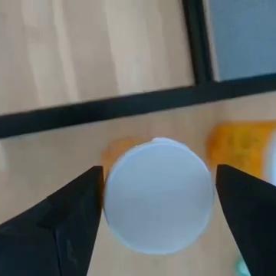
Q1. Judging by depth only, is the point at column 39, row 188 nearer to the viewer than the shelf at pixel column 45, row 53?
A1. yes

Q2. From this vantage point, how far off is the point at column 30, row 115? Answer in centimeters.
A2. 12 cm

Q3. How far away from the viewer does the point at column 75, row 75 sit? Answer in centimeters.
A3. 29 cm

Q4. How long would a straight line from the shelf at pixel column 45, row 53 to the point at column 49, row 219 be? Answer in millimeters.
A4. 262 mm

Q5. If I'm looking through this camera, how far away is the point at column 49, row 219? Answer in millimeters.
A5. 62 mm

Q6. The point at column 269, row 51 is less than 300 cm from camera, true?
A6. yes

